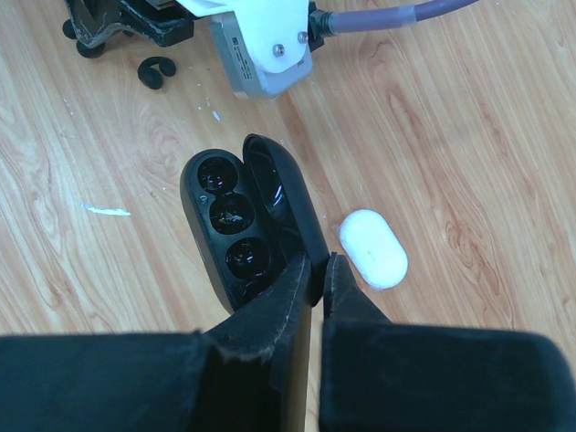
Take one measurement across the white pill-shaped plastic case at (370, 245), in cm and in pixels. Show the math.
Real size: about 6.6 cm
Edge pixels: (351, 214), (396, 284)
Apparent size = sqrt((396 - 351)^2 + (284 - 214)^2) = 83 px
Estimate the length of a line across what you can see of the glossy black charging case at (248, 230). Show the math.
Real size: about 4.3 cm
Edge pixels: (199, 248), (313, 208)
Apparent size = sqrt((313 - 199)^2 + (248 - 208)^2) = 121 px
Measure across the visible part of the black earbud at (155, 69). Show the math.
Real size: about 2.7 cm
Edge pixels: (142, 82), (168, 58)
Apparent size = sqrt((168 - 142)^2 + (82 - 58)^2) = 35 px
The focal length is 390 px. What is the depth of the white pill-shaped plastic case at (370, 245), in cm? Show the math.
Depth = focal length * real size / apparent size = 390 * 6.6 / 83 = 31.0 cm
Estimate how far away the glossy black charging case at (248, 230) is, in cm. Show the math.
Depth = focal length * real size / apparent size = 390 * 4.3 / 121 = 13.9 cm
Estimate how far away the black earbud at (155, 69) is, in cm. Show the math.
Depth = focal length * real size / apparent size = 390 * 2.7 / 35 = 30.1 cm
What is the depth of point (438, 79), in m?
0.355
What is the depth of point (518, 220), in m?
0.368
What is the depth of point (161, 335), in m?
0.034
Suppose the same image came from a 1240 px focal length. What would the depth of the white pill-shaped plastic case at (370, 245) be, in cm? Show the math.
Depth = focal length * real size / apparent size = 1240 * 6.6 / 83 = 98.6 cm
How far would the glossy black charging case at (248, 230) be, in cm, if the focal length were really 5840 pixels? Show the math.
Depth = focal length * real size / apparent size = 5840 * 4.3 / 121 = 207.5 cm
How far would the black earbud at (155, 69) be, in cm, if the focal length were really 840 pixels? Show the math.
Depth = focal length * real size / apparent size = 840 * 2.7 / 35 = 64.8 cm
